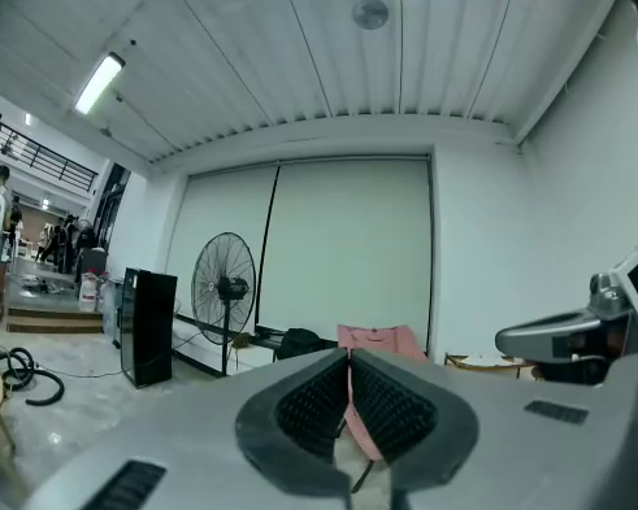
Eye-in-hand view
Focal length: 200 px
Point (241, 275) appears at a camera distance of 1.43 metres.
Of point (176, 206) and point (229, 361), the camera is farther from point (176, 206).
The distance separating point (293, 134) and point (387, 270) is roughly 1.88 metres.
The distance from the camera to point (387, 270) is 1.78 metres.
